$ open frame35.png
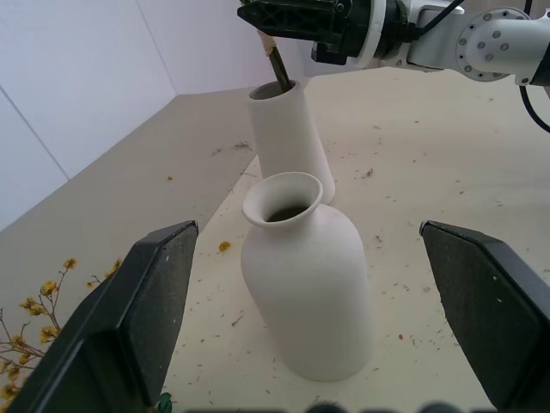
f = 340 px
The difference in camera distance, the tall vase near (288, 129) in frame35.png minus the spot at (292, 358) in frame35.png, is 10.2 cm.
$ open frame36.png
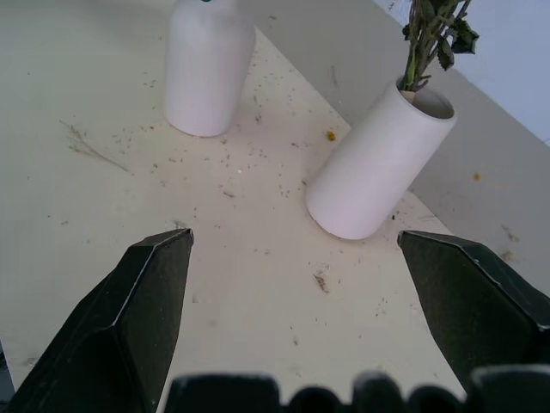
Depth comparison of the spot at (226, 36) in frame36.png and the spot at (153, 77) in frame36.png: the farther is the spot at (153, 77) in frame36.png.
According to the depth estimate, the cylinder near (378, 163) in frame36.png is 26.2 cm from the camera.
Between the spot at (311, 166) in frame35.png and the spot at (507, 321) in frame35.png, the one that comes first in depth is the spot at (507, 321) in frame35.png.
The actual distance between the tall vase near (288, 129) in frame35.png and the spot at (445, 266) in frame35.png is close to 25.9 cm.
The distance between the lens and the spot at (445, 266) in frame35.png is 9.0 cm.
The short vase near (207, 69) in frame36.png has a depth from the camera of 28.9 cm.
